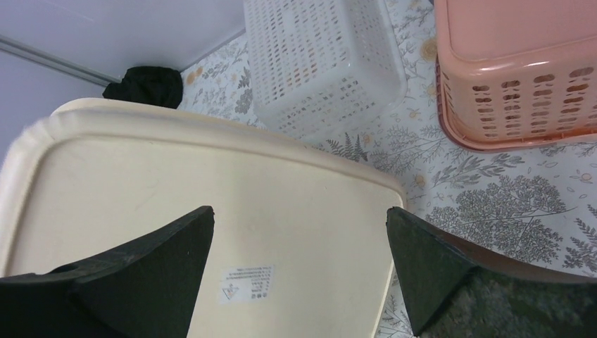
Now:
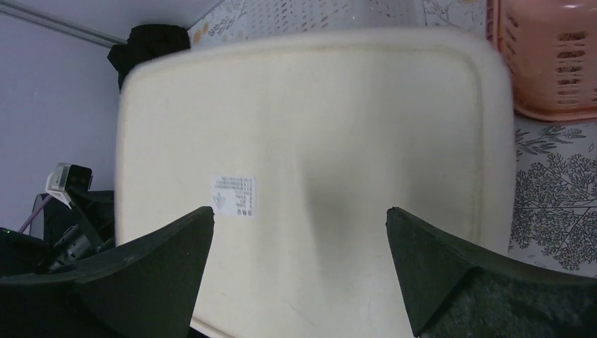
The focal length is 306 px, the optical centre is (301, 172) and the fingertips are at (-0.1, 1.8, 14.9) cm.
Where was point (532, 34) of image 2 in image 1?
[458, 86]
